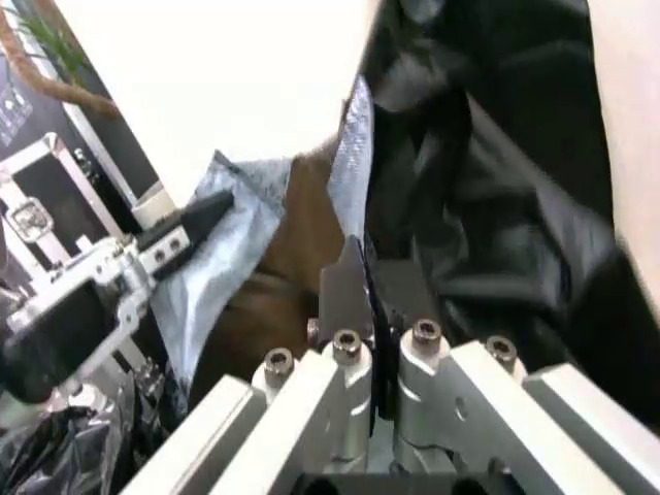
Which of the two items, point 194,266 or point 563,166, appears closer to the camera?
point 194,266

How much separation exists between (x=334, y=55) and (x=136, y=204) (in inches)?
36.50

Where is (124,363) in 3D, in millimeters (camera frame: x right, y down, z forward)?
(-634, 274, 1057)

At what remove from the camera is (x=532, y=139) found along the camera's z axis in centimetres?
39.5

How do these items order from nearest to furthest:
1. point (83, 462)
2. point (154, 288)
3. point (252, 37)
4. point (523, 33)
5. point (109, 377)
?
point (154, 288)
point (523, 33)
point (252, 37)
point (83, 462)
point (109, 377)

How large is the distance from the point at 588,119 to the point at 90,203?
117.4 cm

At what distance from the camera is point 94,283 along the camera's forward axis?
166mm

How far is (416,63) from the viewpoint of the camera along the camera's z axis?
0.406 m

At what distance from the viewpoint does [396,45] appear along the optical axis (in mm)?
415

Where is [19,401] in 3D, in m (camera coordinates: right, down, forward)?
(-0.153, 0.058, 0.167)

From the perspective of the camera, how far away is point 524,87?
0.374 meters

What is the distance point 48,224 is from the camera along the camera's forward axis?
923mm

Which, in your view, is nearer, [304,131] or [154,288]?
[154,288]

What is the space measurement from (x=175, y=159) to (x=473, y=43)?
1.889 feet

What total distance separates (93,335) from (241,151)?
0.489 m

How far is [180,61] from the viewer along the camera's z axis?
58.5cm

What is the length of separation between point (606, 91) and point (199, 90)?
1.920 ft

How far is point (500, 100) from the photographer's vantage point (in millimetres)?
395

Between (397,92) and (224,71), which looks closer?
(397,92)

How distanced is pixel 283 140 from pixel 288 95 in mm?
63

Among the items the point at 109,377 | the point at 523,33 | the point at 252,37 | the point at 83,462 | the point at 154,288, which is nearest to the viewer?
the point at 154,288

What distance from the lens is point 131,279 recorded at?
17.6 cm

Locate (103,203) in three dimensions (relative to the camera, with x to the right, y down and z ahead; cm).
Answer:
(-71.6, -10.8, 108.2)
